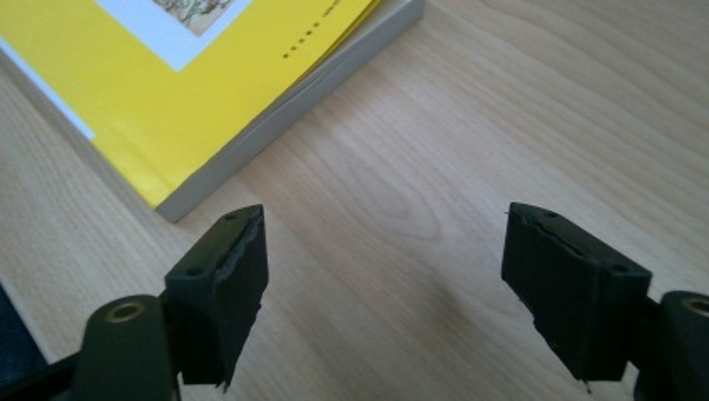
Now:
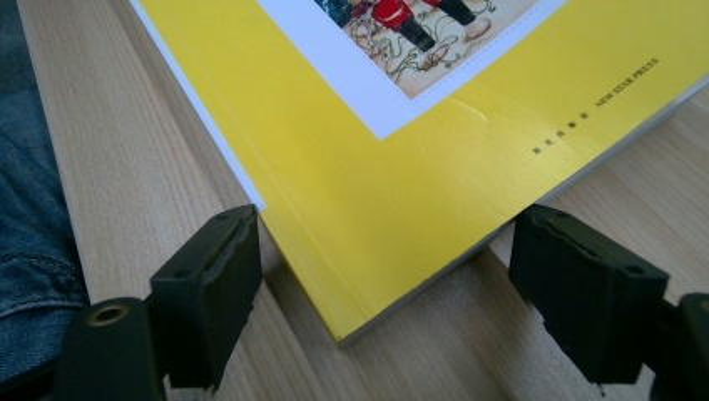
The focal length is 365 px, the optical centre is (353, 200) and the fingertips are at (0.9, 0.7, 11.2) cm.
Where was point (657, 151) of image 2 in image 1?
[417, 54]
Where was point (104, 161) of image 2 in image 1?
out of view
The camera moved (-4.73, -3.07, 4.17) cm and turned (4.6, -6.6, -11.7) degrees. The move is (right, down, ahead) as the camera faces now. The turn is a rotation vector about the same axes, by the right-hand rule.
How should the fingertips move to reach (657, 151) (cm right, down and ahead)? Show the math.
In image 1: (417, 54)
Lens distortion: small
With the camera's turn undone = (417, 54) rotated by (-4.6, 6.6, 11.7) degrees = (485, 103)
Shift in x = 485 - 657 = -172 px
Pixels from centre = 485 - 353 = 132 px
Depth = (focal length * move right - pixels from centre * move ahead) / shift = (365 * (-4.73) - 132 * 4.17) / (-172) = (-1726.45 - 550.44) / (-172) = -2276.89 / (-172) = 13.2 cm
Right of the camera = (x - centre x) * depth / focal length = (657 - 353) * 13.2 / 365 = 11.0 cm
Down from the camera = (y - centre y) * depth / focal length = (151 - 200) * 13.2 / 365 = -1.8 cm
From the fingertips = (right, down, depth) - fingertips = (11.0, -1.8, 13.2) - (0.9, 0.7, 11.2) = (10.1, -2.5, 2.0) cm
Between the fingers? no
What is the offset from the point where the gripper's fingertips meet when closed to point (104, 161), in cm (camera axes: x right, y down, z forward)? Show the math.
In image 1: out of view, so can't triangulate
Depth by eye: about 12.3 cm
Right of the camera = (x - centre x) * depth / focal length = (104 - 353) * 12.3 / 365 = -8.4 cm
Down from the camera = (y - centre y) * depth / focal length = (161 - 200) * 12.3 / 365 = -1.3 cm
From the fingertips = (right, down, depth) - fingertips = (-8.4, -1.3, 12.3) - (0.9, 0.7, 11.2) = (-9.3, -2.0, 1.1) cm
Between the fingers? no
